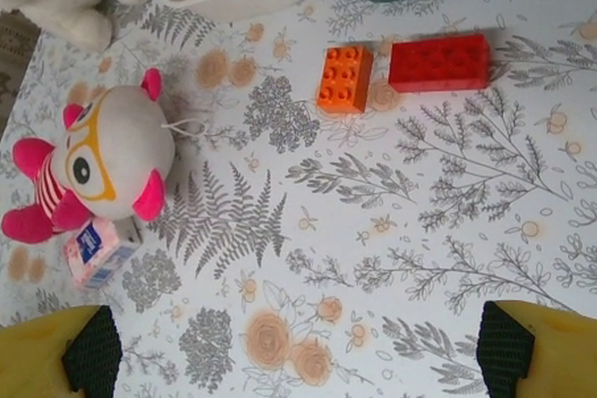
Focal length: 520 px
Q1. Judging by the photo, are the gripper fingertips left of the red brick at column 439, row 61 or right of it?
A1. Left

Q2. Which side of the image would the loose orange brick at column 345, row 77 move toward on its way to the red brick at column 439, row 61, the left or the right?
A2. Right

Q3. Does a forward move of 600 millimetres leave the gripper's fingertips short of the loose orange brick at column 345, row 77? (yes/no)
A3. No

